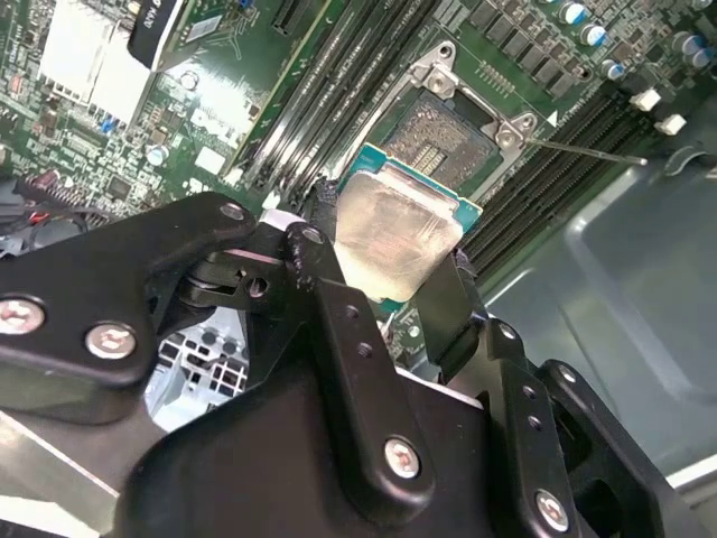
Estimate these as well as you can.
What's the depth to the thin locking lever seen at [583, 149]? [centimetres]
Estimated at 22.8cm.

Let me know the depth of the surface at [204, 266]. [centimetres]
Estimated at 9.8cm.

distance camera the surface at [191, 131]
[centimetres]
Roughly 23.2cm.

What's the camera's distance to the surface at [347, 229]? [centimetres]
Around 14.4cm.

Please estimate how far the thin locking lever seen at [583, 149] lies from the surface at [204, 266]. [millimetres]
Close to 209mm.

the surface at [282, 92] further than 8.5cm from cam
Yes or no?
Yes.

